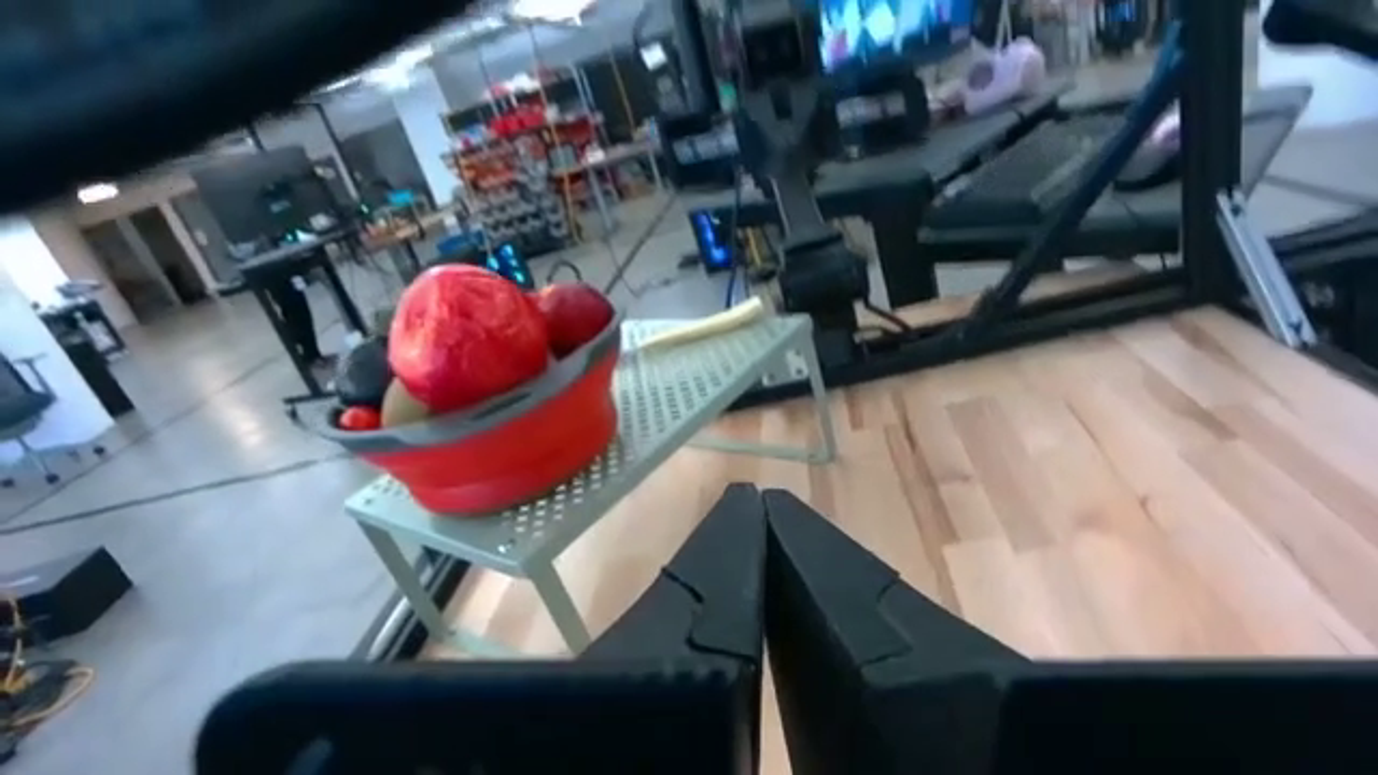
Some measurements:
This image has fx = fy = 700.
Edge to edge, the big red apple spans 3.3 in.
The distance separating the bowl at [485, 420] and the big red apple at [468, 334] is roughly 1.7 in.
The photo places the bowl at a depth of 14.0 in.
